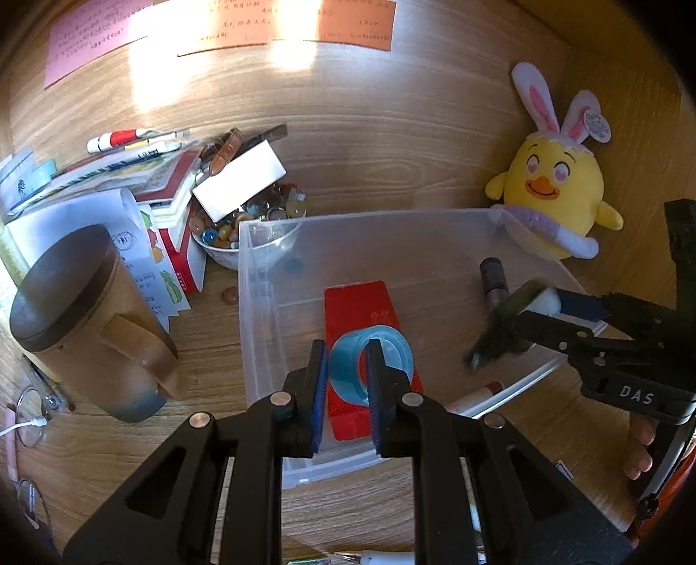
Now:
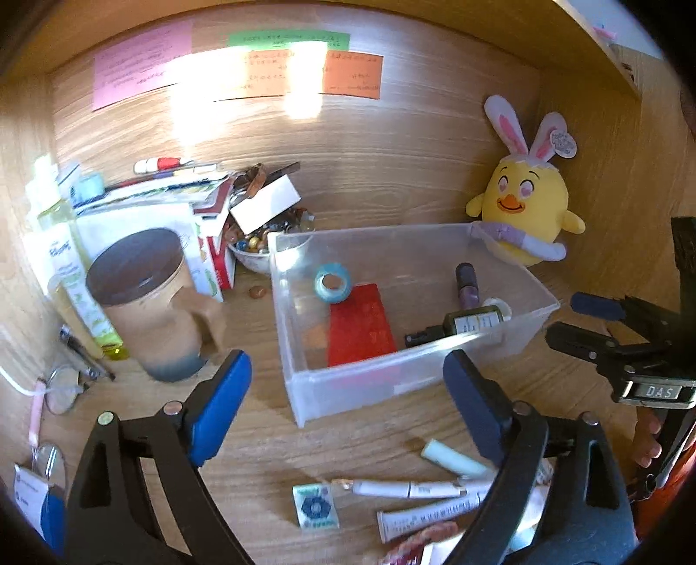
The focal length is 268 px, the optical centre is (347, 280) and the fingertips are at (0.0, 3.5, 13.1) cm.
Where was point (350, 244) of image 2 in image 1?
[350, 232]
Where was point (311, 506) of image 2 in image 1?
out of view
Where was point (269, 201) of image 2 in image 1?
[244, 177]
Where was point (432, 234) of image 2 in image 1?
[449, 221]
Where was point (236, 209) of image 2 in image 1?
[199, 189]
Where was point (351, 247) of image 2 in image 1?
[350, 237]
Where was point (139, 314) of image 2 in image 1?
[63, 357]
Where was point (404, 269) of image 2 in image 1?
[418, 264]
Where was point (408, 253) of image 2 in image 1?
[422, 244]
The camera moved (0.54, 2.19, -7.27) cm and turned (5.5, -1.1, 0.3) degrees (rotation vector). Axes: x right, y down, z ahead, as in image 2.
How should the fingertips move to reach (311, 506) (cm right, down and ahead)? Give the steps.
Match in image 1: out of view, so can't triangulate
Depth by eye ≈ 12.6 cm
Right of the camera ≈ -2.3 cm
Down from the camera ≈ 14.7 cm
From the fingertips = (right, down, depth) − fingertips = (-2.3, 14.7, 12.6) − (0.0, 3.5, 13.1) = (-2.3, 11.2, -0.5) cm
Between the fingers? no
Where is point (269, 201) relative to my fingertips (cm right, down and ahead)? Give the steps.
Match in image 1: (244, 177)
Lens distortion: too large to triangulate
Depth by eye ≈ 26.8 cm
Right of the camera ≈ -8.4 cm
Down from the camera ≈ -8.5 cm
From the fingertips = (right, down, depth) − fingertips = (-8.4, -8.5, 26.8) − (0.0, 3.5, 13.1) = (-8.4, -12.0, 13.7) cm
Between the fingers? no
